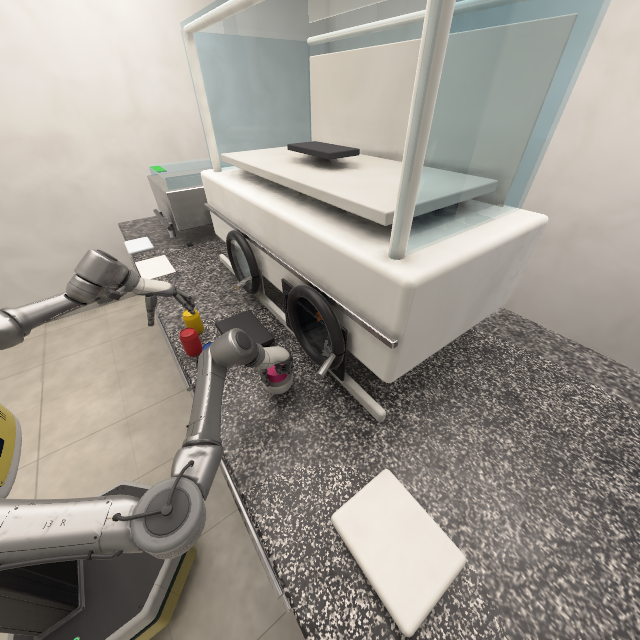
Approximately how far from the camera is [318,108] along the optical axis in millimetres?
1290

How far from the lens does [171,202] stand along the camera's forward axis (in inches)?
60.83

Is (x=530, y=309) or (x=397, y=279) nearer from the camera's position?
(x=397, y=279)

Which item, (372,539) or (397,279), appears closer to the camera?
(397,279)

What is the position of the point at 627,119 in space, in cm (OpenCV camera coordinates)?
(161.7, -105.4, 147.0)

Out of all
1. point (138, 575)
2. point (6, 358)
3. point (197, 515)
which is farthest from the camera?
point (6, 358)

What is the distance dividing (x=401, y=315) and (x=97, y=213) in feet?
9.54

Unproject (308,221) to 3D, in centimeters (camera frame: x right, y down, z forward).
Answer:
(-3.1, -26.7, 75.7)

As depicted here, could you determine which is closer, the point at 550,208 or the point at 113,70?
the point at 550,208

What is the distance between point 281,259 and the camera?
90.0cm

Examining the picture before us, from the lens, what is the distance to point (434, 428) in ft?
2.57

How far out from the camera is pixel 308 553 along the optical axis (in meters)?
0.57

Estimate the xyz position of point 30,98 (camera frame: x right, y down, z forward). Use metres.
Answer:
(-1.955, -1.496, 1.888)

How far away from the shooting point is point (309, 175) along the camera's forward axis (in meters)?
0.85

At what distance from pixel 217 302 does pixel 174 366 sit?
1.16 m

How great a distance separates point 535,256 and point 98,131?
11.243ft

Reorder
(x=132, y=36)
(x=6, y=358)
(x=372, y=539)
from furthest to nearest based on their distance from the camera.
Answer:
(x=6, y=358)
(x=132, y=36)
(x=372, y=539)

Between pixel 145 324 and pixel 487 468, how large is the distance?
2.72 meters

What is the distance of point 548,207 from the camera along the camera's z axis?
187.4 cm

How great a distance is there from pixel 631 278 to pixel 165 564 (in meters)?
2.78

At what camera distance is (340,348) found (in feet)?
2.46

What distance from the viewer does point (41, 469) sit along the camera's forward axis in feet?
5.08

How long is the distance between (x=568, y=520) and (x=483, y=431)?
8.96 inches
